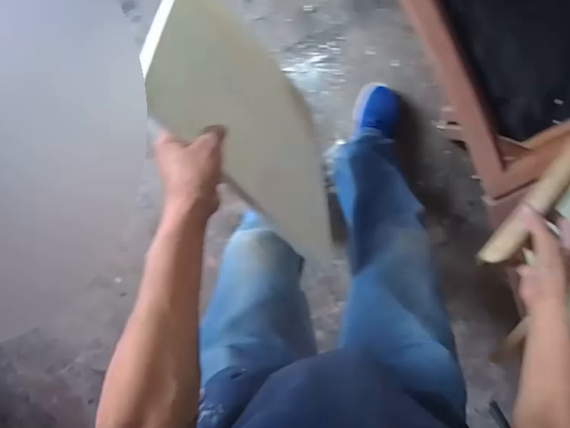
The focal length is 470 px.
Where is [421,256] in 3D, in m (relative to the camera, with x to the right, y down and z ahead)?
(0.207, 0.061, 0.685)

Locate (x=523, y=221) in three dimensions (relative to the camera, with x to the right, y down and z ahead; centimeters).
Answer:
(30.4, 0.3, 54.2)

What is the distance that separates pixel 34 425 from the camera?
170.7cm

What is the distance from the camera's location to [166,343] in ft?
1.27

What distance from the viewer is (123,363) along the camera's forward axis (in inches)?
14.66

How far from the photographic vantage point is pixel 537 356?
42.4 cm

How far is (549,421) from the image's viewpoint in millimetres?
358

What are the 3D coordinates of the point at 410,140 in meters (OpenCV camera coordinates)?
(0.312, -0.187, 1.127)

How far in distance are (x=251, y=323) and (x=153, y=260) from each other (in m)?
0.22

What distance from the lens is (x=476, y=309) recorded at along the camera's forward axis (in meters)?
1.25

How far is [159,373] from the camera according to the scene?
14.52 inches

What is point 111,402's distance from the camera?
0.35 m

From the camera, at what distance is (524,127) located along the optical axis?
663 millimetres
